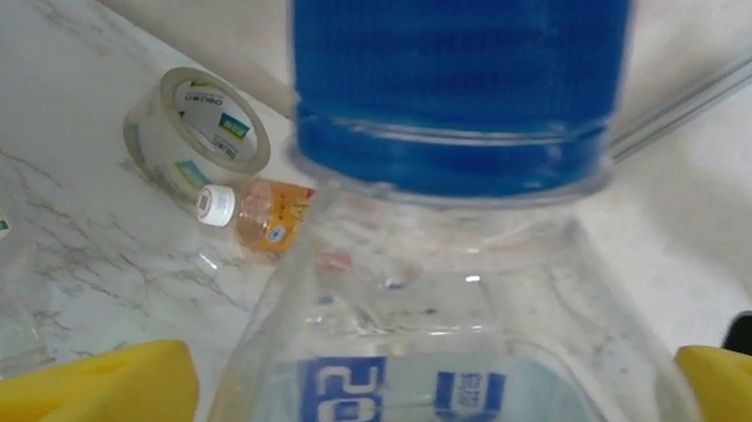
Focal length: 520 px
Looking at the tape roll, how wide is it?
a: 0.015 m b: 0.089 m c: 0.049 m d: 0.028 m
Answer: b
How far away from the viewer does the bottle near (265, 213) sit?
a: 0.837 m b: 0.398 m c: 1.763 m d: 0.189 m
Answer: b
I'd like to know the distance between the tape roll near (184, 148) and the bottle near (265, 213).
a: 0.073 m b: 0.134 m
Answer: a
